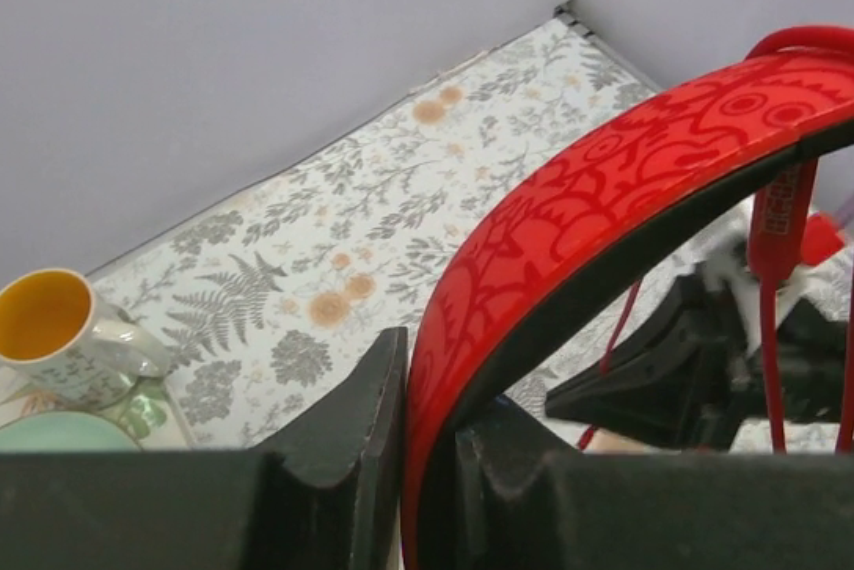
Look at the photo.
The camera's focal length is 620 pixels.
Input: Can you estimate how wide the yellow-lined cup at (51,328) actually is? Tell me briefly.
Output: The real-world width of the yellow-lined cup at (51,328) is close to 8.3 cm.
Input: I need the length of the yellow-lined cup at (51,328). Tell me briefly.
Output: Judging from the image, the yellow-lined cup at (51,328) is about 13.9 cm long.
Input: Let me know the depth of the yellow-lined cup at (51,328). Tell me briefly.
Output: The yellow-lined cup at (51,328) sits 54.1 cm from the camera.
